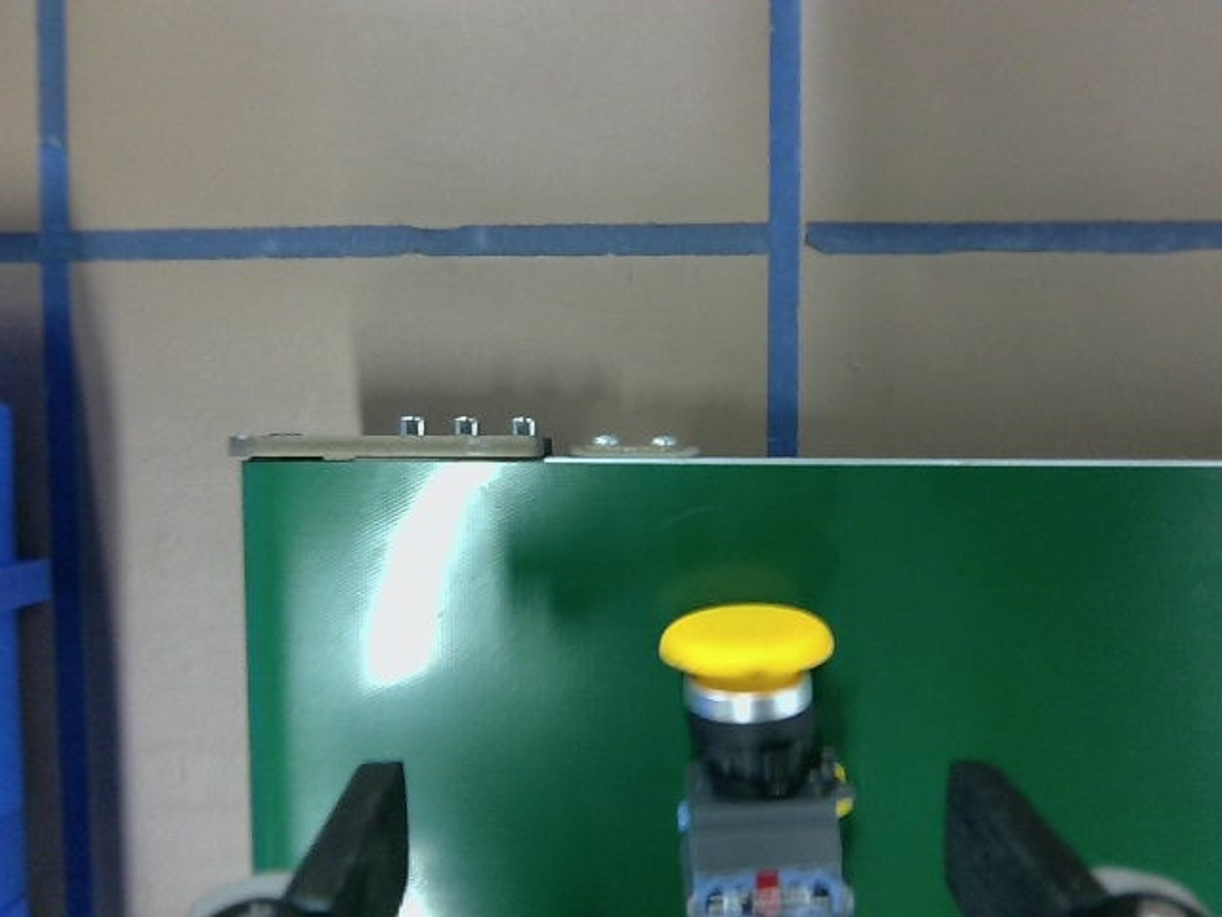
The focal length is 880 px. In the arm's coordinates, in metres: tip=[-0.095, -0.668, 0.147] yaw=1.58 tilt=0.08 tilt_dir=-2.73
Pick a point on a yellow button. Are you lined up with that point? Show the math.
Yellow button: pixel (736, 648)
Spot straight below the gripper: (673, 673)
Offset right in the image ≈ 0.016 m
Offset up in the image ≈ 0.008 m
Image right, in the arm's axes = (cos(yaw), sin(yaw)) = (cos(1.58), sin(1.58)) = (-0.009, 1.000)
Image up, in the arm's axes = (-sin(yaw), cos(yaw)) = (-1.000, -0.009)
Move = offset right * image right + offset up * image up = 0.016 * (-0.009, 1.000) + 0.008 * (-1.000, -0.009) = (-0.008, 0.016) m
New position = tip + move = (-0.095, -0.668) + (-0.008, 0.016) = (-0.103, -0.652) m
Length of the move = sqrt((-0.008)^2 + 0.016^2) = 0.018 m
Lined up (within 0.02 m)? 0.018 < 0.02, so yes
